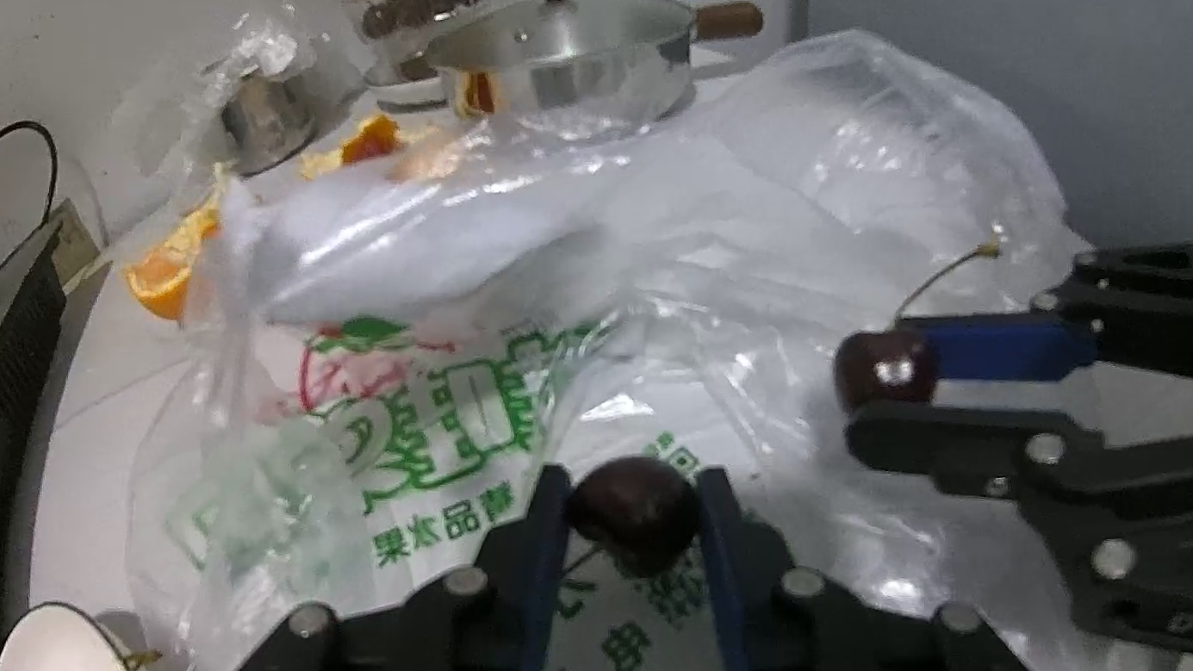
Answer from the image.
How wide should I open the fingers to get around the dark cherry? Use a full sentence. The width of the dark cherry is 2.7 centimetres.
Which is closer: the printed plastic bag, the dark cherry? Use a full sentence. The printed plastic bag and the dark cherry differ in depth, and the closer of them is the dark cherry.
